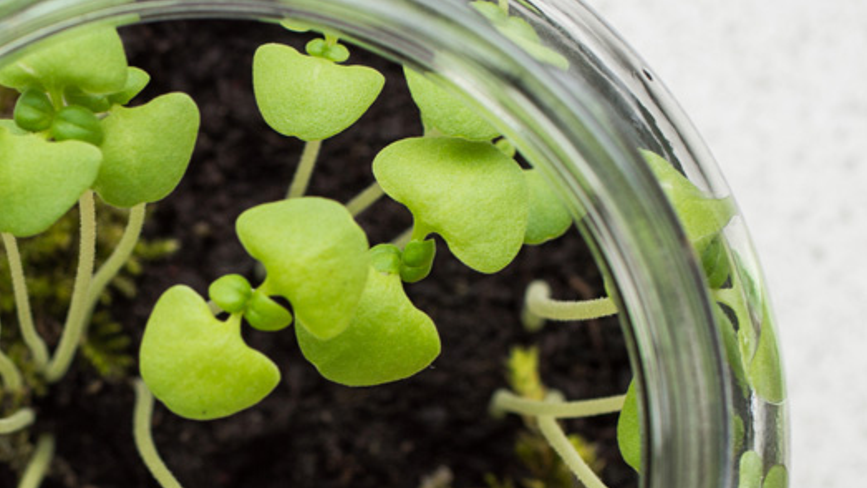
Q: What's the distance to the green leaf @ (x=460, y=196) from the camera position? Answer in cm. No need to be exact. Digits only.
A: 13
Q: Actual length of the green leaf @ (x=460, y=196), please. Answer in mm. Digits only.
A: 13
